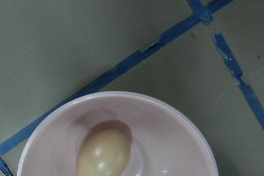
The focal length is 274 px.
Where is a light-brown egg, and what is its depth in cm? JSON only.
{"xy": [103, 158], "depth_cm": 23.2}
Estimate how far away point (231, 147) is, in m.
0.26
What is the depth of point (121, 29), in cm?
24.5
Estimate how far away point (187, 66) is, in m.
0.25
